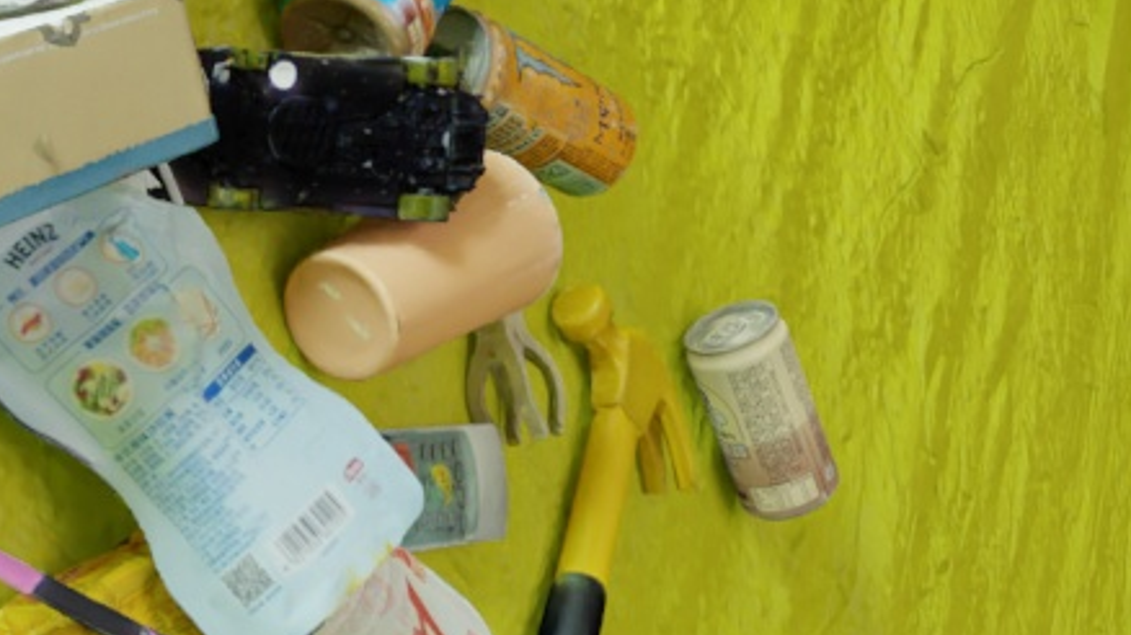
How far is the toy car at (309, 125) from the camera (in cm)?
97.9
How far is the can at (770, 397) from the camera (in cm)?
133.5
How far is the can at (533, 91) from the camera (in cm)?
114.6
